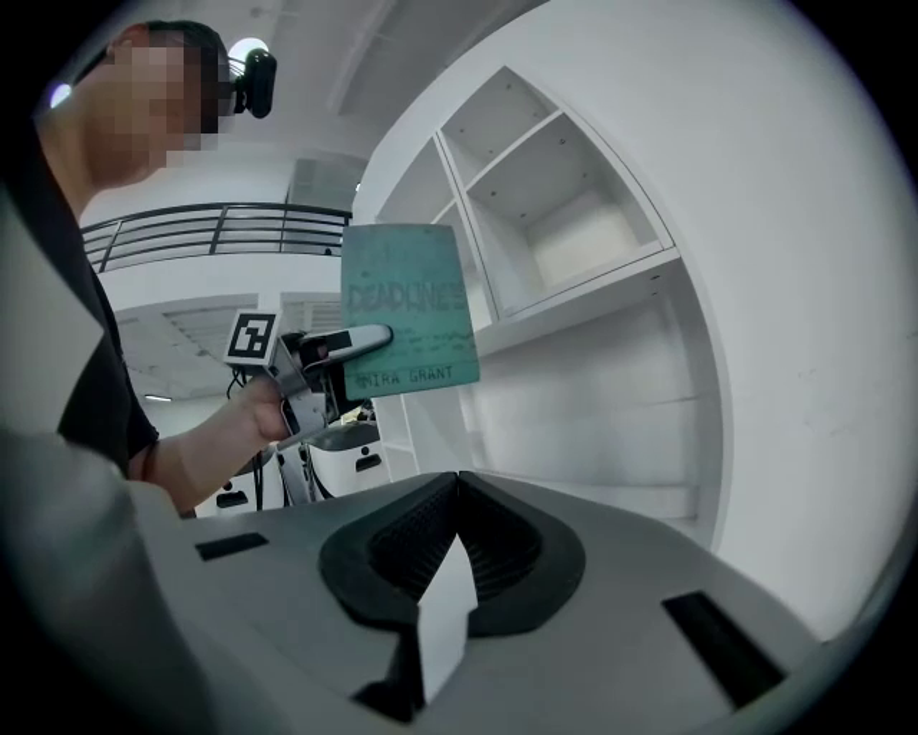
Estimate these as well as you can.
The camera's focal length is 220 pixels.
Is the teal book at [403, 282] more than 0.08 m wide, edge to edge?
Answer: Yes
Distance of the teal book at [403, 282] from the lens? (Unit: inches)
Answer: 10.8 in
